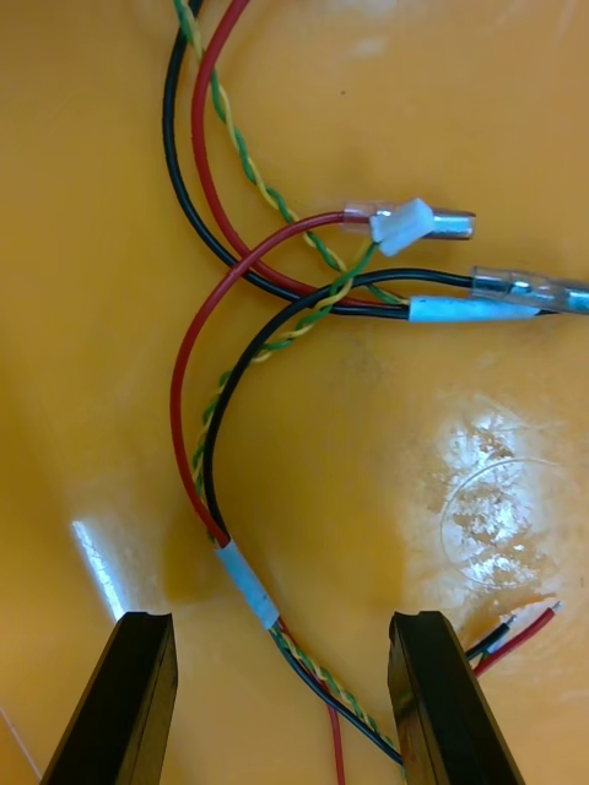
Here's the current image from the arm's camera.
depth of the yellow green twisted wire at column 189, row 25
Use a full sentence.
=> Looking through the camera, the yellow green twisted wire at column 189, row 25 is about 2.8 in away.
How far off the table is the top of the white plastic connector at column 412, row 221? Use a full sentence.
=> The top of the white plastic connector at column 412, row 221 is 0.6 in above the table.
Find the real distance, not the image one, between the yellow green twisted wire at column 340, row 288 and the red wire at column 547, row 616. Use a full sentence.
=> In the real scene, the yellow green twisted wire at column 340, row 288 and the red wire at column 547, row 616 are separated by 3.6 in, point to point.
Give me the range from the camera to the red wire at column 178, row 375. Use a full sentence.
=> The distance between the camera and the red wire at column 178, row 375 comes out to 3.6 in.
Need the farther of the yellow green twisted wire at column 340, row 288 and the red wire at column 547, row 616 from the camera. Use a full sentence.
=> Between the red wire at column 547, row 616 and the yellow green twisted wire at column 340, row 288, the one that lies farther from the camera is the red wire.
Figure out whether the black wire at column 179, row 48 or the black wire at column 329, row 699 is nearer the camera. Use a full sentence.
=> Between the black wire at column 329, row 699 and the black wire at column 179, row 48, the lens is nearest to the black wire at column 179, row 48.
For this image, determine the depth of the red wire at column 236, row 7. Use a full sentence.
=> The distance between the lens and the red wire at column 236, row 7 is 2.8 in.
